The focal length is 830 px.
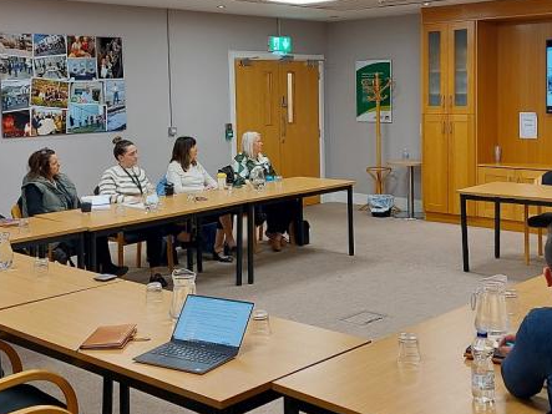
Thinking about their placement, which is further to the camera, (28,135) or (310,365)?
(28,135)

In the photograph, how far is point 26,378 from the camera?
2829 millimetres

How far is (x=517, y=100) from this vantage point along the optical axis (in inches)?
366

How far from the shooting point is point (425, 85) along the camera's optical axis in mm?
9483

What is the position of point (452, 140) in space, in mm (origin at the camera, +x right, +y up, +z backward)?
(1986, 748, -9291)

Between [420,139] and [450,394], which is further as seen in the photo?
[420,139]

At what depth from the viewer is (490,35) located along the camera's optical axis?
923 centimetres

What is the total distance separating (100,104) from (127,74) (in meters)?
0.48

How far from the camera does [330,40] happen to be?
434 inches

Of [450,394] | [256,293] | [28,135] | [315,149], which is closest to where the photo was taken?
[450,394]

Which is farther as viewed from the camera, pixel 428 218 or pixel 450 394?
pixel 428 218

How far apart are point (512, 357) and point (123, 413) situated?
213 centimetres

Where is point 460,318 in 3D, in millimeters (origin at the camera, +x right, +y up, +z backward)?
(688, -416, -3087)

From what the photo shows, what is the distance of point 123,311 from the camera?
3.29 meters

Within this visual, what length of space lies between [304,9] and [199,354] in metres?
7.21

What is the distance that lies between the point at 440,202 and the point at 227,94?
280 cm

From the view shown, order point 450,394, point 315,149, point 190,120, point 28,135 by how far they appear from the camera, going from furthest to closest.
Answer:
1. point 315,149
2. point 190,120
3. point 28,135
4. point 450,394

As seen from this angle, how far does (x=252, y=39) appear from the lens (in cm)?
1006

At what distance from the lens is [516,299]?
3.12m

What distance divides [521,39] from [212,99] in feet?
11.6

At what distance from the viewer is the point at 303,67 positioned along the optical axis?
10805mm

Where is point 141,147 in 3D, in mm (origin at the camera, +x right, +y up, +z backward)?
(-1442, 634, -8910)

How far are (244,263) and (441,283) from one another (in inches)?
70.3
